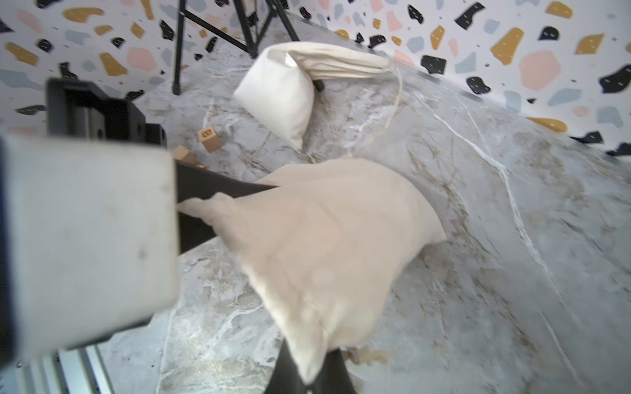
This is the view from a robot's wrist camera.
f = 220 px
Input: Depth of the spot at (168, 103) from the viewer? Reply in plain English.
Output: The range from the camera to the spot at (168, 103) is 20.2 in.
Input: Work out how far the spot at (339, 108) is from the camera's viewpoint. Reply in plain English.
Output: The spot at (339, 108) appears at a camera distance of 17.9 in.
Input: Which object lies further away from the lens, the spot at (341, 117) or the spot at (489, 235)? Reply in plain English.
Output: In this photo, of the spot at (341, 117) and the spot at (489, 235), the more distant one is the spot at (341, 117).
Input: I'm trying to figure out if the spot at (329, 355) or the spot at (323, 149) is closer to the camera. Which? Reply in plain English.
Output: Comparing the spot at (329, 355) with the spot at (323, 149), the nearer to the camera is the spot at (329, 355).
Input: depth of the spot at (49, 57)
Reply in plain English.
Output: From the viewpoint of this photo, the spot at (49, 57) is 17.7 in away.
